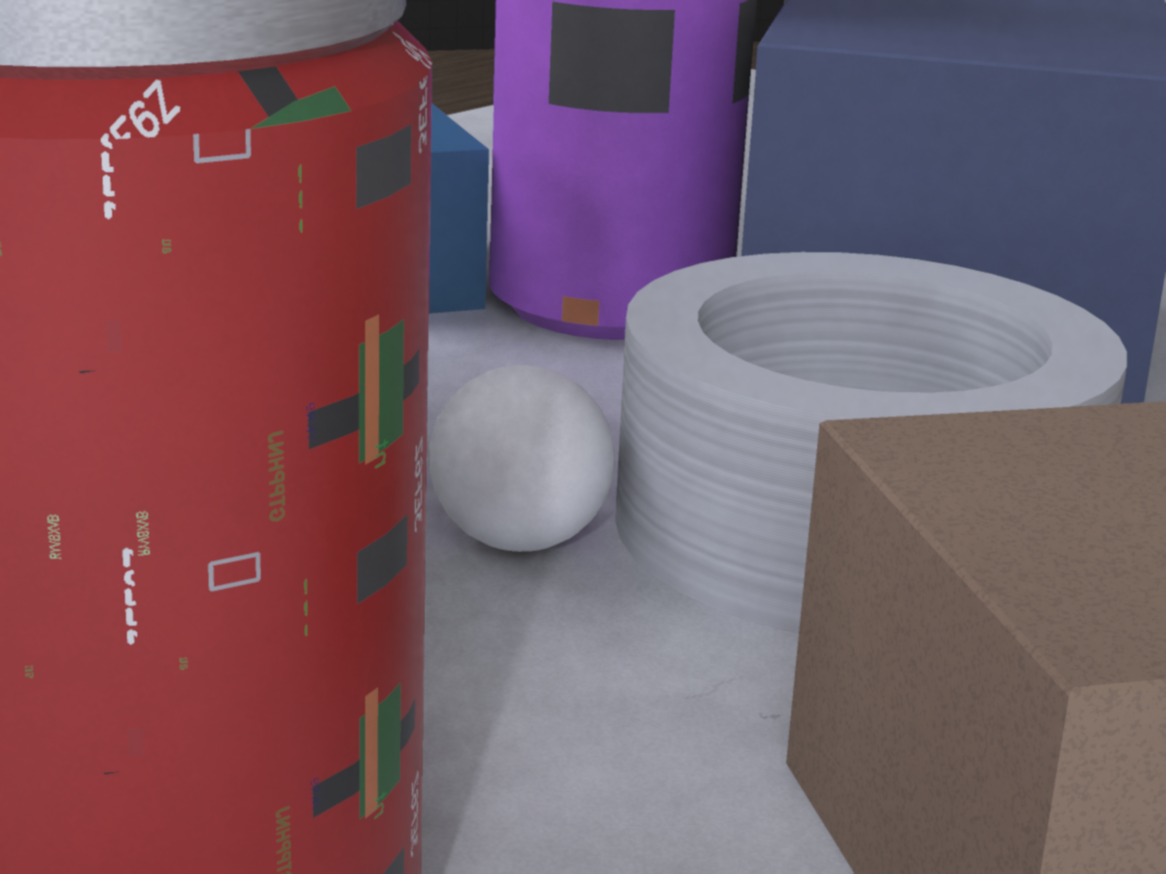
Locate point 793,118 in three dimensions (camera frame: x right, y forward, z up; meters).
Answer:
(0.051, 0.476, 0.078)

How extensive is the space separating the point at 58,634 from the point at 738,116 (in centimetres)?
34.3

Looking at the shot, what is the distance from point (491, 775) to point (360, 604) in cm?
9.9

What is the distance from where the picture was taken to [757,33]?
14.106 ft

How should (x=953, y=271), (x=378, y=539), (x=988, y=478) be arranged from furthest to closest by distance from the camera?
(x=953, y=271), (x=988, y=478), (x=378, y=539)

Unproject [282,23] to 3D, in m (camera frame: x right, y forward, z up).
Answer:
(-0.033, 0.217, 0.046)

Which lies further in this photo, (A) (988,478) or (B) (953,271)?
(B) (953,271)

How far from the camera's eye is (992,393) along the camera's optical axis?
388 mm

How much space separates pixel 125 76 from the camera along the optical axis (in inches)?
8.30

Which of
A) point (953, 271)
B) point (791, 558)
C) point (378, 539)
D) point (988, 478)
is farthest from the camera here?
point (953, 271)

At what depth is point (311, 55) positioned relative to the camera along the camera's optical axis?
0.223 m

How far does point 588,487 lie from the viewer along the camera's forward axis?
406 millimetres

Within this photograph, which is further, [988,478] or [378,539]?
[988,478]

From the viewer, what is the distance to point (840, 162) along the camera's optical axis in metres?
0.478

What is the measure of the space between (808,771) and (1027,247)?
18.8cm

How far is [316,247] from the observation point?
0.226 m

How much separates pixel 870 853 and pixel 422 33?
386.6 centimetres

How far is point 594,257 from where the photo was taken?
1.747 ft

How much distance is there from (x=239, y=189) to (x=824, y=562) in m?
0.141

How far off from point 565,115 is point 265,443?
305mm

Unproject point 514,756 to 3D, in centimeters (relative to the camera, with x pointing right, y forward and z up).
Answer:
(-1.2, 34.7, -5.7)

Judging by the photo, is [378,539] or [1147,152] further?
[1147,152]

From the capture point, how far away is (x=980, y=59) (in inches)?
18.28
